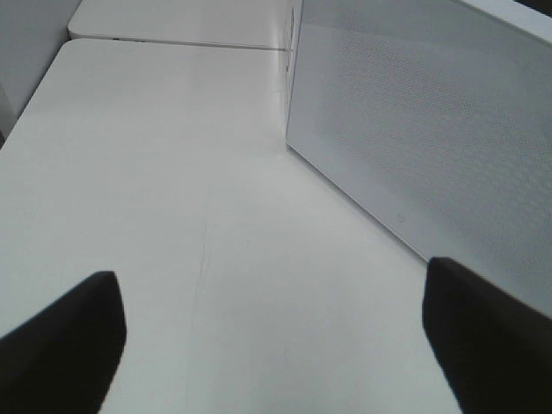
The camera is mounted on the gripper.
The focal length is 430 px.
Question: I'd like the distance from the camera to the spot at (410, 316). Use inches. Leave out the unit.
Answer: 15.7

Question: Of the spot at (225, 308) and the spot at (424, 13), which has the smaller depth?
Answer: spot at (424, 13)

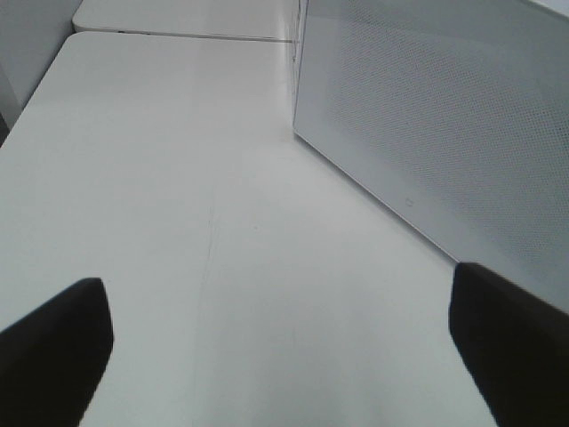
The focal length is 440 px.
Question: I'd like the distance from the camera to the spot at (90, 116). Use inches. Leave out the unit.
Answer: 21.5

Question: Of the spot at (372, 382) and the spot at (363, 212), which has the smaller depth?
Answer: spot at (372, 382)

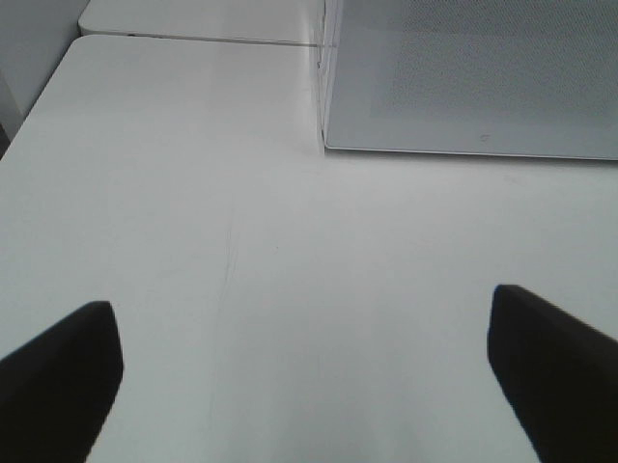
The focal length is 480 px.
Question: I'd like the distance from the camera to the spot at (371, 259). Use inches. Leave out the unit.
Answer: 17.3

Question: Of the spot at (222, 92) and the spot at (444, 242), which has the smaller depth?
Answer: spot at (444, 242)

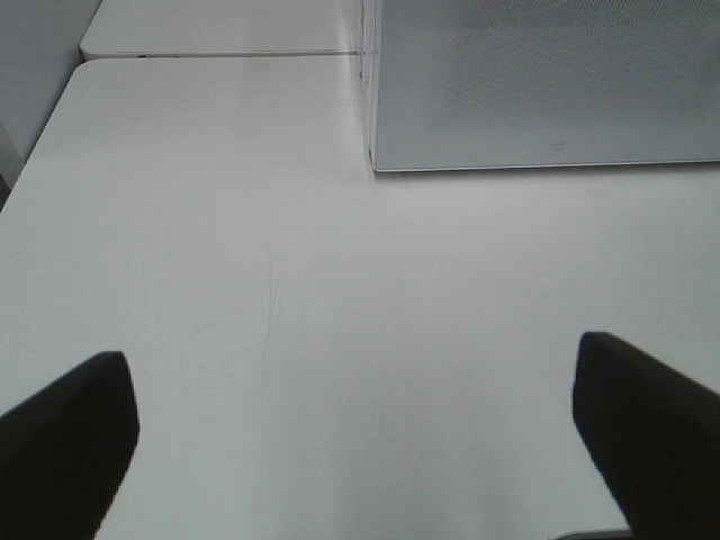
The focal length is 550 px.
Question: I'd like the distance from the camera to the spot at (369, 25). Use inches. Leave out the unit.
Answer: 18.0

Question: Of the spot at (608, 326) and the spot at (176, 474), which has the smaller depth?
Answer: spot at (176, 474)

